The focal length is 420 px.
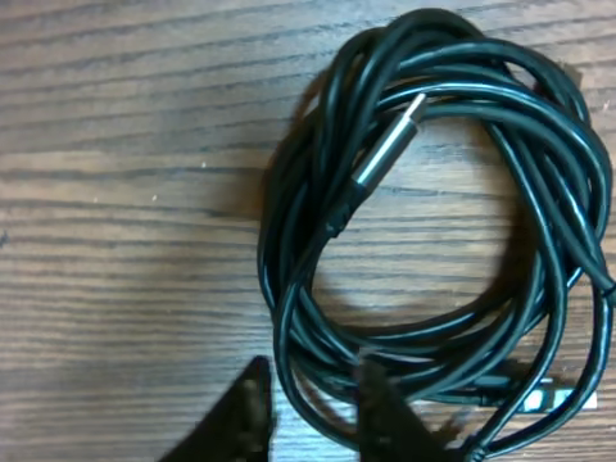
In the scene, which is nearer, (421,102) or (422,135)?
(421,102)

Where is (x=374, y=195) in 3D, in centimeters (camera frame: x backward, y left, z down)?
(-14.0, -2.2, -1.2)

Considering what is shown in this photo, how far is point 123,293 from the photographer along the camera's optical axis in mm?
144

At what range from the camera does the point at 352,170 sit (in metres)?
0.117

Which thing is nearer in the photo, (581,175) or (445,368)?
(581,175)

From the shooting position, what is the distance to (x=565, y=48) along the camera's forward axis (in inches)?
5.22

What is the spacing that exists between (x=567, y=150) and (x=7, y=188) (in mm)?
174

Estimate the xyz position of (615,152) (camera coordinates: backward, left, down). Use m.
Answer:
(-0.139, -0.106, -0.027)

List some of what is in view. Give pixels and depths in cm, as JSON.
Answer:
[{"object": "silver plug", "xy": [389, 134], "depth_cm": 11.3}]

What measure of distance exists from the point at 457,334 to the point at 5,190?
0.160m

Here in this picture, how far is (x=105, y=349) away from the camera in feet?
0.485

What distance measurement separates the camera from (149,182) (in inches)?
5.42

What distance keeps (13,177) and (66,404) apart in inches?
3.22

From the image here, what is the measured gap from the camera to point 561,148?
0.384 ft

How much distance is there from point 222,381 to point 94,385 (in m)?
0.046

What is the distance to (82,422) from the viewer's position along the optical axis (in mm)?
153

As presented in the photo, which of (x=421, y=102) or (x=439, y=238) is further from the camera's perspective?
(x=439, y=238)

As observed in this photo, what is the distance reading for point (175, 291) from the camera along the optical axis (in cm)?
14.5
